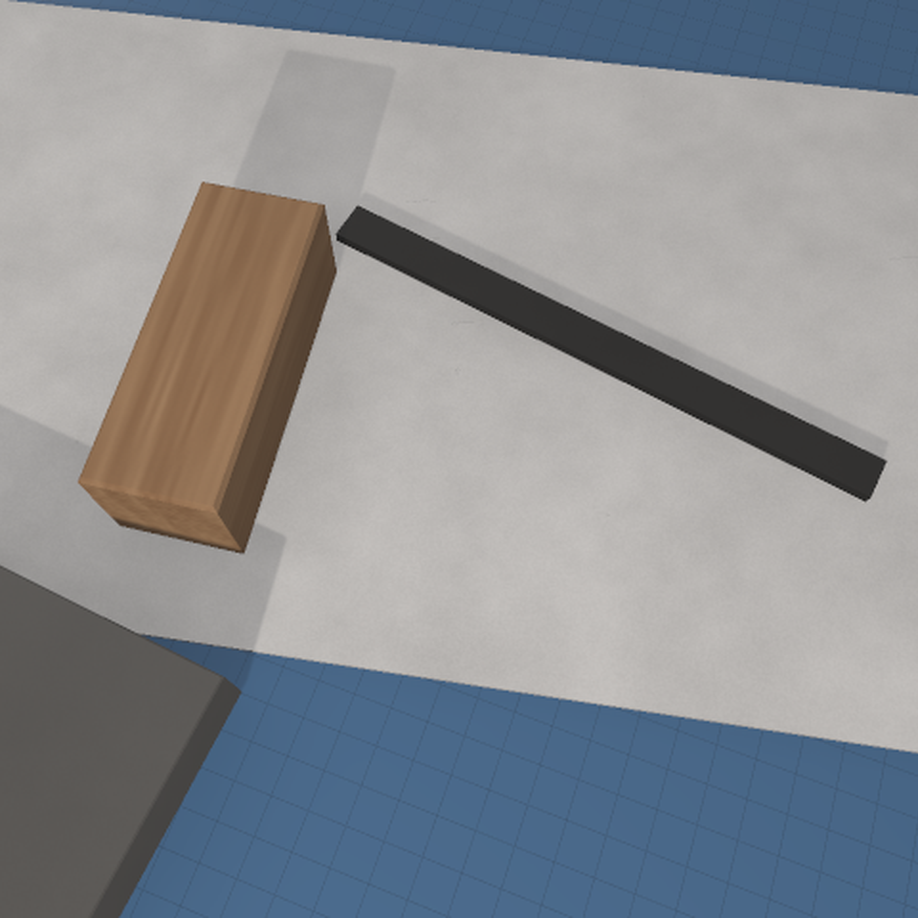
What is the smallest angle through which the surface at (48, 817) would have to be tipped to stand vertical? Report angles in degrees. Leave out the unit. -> 90
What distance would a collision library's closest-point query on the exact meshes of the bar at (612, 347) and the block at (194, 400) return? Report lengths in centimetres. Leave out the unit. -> 1.1
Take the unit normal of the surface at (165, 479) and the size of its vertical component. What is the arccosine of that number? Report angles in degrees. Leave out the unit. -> 0
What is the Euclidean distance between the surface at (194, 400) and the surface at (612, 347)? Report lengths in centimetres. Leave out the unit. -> 13.1
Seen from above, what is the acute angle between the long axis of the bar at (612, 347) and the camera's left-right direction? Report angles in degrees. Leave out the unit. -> 30
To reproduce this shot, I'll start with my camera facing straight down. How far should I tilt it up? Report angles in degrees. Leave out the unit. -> 23
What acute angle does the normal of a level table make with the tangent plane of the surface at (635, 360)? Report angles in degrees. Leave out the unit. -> 90
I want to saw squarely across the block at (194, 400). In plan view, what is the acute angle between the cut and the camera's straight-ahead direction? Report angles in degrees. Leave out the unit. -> 77
